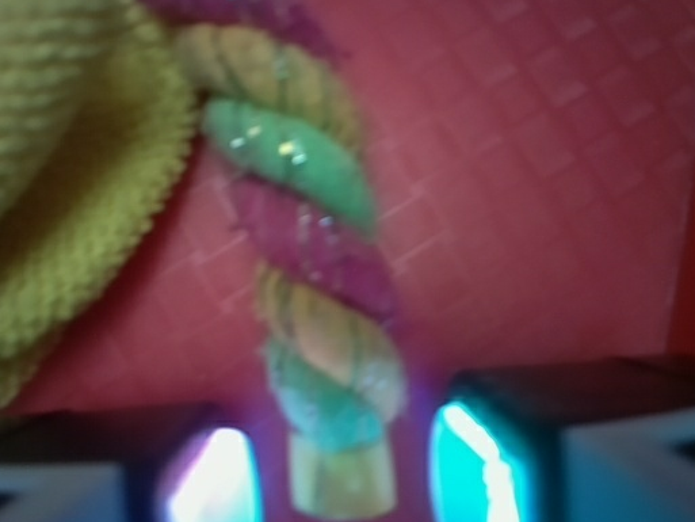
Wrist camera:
(1) From the camera, how far is the yellow cloth? Round it. Don't use digits.
Solution: five centimetres
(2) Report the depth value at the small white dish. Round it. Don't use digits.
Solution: not in this picture
(3) Find the distance between pixel (x=665, y=296) and the camera. Round it. Don't use digits.
Solution: seven centimetres
